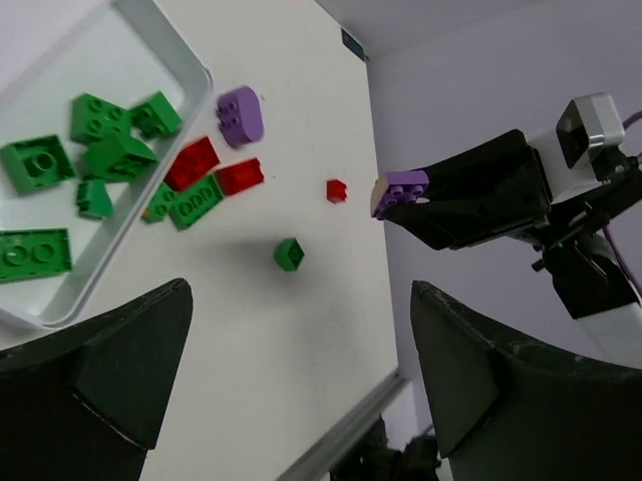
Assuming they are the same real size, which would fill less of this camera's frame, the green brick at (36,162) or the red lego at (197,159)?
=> the red lego
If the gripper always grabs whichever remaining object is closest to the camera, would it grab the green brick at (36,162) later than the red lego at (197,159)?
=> no
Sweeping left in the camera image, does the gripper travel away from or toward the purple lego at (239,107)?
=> toward
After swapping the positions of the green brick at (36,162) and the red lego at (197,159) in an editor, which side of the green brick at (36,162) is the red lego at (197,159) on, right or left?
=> left
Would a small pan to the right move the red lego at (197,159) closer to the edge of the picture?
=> yes
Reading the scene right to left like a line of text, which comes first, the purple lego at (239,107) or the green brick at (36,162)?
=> the purple lego
